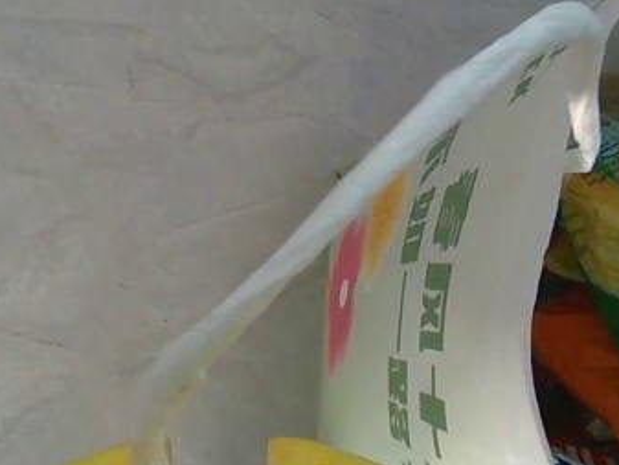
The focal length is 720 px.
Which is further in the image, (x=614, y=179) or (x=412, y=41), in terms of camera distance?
(x=412, y=41)

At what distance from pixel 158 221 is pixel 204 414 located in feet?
0.323

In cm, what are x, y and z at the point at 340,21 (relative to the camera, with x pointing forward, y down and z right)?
(41.2, -12.0, 1.7)

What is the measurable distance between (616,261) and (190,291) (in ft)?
0.732

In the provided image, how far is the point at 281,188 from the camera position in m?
0.384

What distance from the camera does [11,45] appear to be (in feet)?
1.179

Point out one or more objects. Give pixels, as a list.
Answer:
- white cord handle [370,188]

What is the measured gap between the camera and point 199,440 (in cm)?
35.0

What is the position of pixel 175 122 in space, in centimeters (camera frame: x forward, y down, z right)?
(37.5, -5.8, -7.1)

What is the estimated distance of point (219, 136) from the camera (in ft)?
1.248

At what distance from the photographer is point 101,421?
33.9cm

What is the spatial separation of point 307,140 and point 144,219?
9.9 centimetres

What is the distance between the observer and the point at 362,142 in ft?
1.316

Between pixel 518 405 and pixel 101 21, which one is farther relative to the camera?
pixel 101 21

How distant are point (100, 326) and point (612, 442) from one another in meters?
0.230

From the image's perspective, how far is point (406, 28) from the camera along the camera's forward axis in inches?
16.62

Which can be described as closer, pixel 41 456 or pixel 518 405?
pixel 518 405

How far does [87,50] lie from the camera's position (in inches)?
14.55
